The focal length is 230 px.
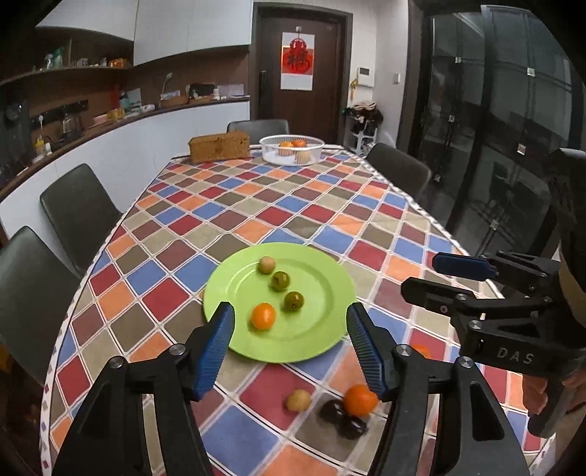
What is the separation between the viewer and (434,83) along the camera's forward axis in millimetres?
1150

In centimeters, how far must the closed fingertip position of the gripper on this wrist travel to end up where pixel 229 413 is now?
17.7

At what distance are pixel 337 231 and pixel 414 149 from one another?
5.720ft

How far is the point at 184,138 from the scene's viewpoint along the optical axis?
63.67 inches

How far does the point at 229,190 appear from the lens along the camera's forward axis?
24.44 inches

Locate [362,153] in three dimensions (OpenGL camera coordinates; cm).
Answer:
(71.5, 94.6, -200.8)

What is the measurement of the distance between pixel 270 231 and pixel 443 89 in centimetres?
179.8

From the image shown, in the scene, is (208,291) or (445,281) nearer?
(208,291)

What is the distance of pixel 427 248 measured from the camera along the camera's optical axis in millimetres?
445

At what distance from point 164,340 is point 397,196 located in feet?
2.329

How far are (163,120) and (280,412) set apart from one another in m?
2.070

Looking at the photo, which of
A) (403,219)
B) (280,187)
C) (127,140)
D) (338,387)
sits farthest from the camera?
(127,140)

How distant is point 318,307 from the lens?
1.037 feet

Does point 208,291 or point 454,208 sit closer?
point 208,291

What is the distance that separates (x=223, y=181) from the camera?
0.681m

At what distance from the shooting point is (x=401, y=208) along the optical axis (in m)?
0.585

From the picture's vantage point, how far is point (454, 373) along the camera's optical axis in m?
0.060

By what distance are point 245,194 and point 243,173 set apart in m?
0.179

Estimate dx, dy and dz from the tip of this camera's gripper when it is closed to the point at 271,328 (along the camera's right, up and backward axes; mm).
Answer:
(-25, -71, -154)

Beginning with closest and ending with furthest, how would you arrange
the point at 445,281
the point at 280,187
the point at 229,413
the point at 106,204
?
the point at 229,413, the point at 445,281, the point at 280,187, the point at 106,204

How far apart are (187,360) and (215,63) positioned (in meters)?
2.279

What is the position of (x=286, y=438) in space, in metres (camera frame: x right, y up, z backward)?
(-0.004, -0.202, -0.178)

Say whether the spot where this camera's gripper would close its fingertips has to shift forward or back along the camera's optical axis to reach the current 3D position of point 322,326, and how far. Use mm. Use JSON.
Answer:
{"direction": "forward", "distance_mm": 153}

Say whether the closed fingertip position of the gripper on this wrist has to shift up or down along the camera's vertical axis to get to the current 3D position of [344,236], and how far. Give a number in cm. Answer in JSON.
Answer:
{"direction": "up", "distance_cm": 6.1}

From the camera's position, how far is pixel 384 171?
30.99 inches

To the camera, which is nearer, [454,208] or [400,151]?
[400,151]

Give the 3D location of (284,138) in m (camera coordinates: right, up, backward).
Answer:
(-0.027, 0.497, -0.931)
